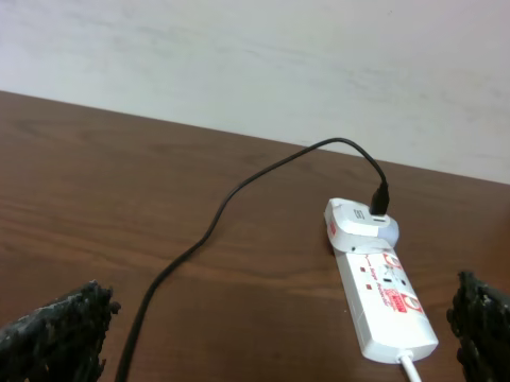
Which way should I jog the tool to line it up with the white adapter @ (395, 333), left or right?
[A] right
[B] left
A

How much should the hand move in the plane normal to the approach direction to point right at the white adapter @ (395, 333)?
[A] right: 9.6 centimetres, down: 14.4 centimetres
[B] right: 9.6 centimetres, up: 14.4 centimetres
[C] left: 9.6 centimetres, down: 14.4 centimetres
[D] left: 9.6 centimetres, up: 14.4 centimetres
A

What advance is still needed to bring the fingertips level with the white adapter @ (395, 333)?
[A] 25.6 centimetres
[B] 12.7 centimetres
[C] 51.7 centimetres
B

